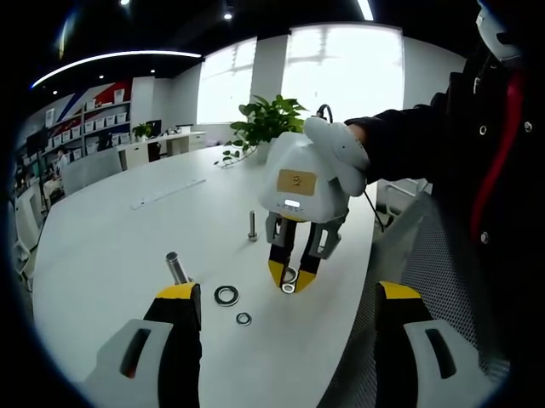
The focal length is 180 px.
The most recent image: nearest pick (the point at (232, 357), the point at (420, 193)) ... point at (232, 357)
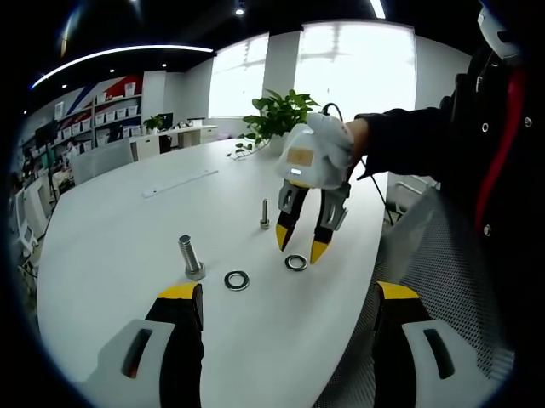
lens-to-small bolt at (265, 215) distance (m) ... 0.340
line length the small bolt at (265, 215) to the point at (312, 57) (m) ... 3.019
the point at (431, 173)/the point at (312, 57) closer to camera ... point at (431, 173)
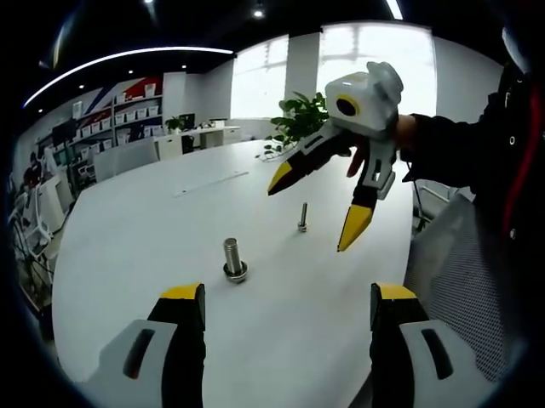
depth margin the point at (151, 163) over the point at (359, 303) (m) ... 0.611
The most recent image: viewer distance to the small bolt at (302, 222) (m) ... 0.346
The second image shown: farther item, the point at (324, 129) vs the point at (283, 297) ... point at (283, 297)
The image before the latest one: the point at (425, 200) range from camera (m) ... 0.259
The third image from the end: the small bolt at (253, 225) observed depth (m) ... 0.327
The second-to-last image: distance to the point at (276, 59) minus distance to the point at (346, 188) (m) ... 2.177
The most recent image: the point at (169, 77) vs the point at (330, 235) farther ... point at (169, 77)
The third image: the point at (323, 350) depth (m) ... 0.152
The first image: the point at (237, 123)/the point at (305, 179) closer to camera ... point at (305, 179)
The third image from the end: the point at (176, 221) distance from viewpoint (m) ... 0.371
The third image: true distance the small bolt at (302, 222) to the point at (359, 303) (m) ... 0.185
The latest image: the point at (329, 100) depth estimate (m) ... 0.164
